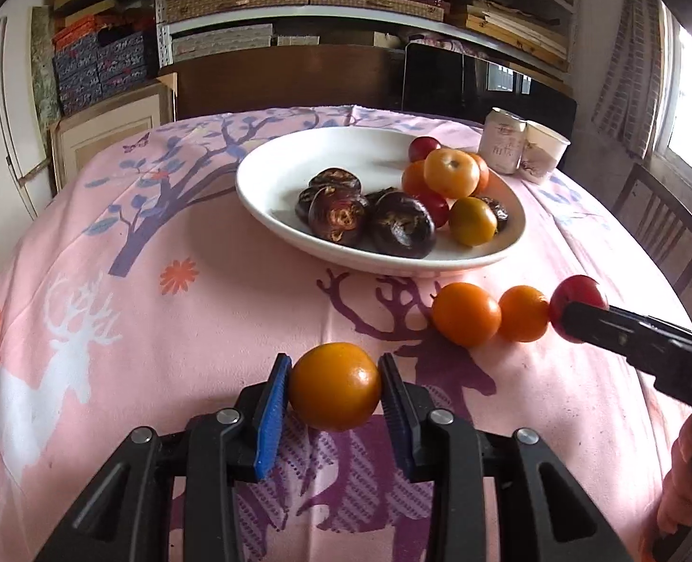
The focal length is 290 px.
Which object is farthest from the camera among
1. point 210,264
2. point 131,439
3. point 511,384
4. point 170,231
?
point 170,231

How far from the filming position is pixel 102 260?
0.604 ft

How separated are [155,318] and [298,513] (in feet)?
0.461

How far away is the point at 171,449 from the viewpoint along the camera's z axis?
0.064m

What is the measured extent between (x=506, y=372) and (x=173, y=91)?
1.217m

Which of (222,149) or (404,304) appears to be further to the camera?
(222,149)

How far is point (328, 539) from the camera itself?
86mm

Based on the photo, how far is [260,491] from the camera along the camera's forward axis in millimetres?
99

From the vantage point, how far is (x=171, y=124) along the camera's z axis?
16.93 inches

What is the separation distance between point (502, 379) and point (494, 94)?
126.6cm

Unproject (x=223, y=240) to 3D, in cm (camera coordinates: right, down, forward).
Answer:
(-9.3, -3.1, 20.9)

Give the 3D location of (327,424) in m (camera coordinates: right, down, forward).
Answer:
(-0.007, 0.054, 0.100)

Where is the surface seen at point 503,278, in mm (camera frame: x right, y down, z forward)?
(124, -2, 206)

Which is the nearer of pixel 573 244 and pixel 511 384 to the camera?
pixel 511 384

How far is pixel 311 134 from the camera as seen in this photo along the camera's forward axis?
30.5 cm

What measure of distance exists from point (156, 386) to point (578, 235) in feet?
1.389

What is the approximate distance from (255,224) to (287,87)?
980 millimetres

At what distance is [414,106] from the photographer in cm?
96.4

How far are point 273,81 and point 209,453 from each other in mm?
1169

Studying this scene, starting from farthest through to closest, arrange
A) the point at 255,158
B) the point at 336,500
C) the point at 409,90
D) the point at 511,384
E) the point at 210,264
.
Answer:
the point at 409,90 > the point at 255,158 > the point at 210,264 > the point at 511,384 > the point at 336,500

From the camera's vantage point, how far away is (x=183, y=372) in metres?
0.134

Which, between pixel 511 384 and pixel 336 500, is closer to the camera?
pixel 336 500

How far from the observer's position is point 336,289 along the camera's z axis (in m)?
0.184
